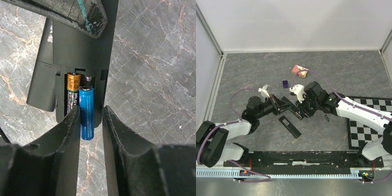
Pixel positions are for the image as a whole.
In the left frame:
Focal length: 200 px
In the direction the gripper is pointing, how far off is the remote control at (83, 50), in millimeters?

13 millimeters.

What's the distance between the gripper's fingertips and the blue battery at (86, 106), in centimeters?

1.1 centimeters.

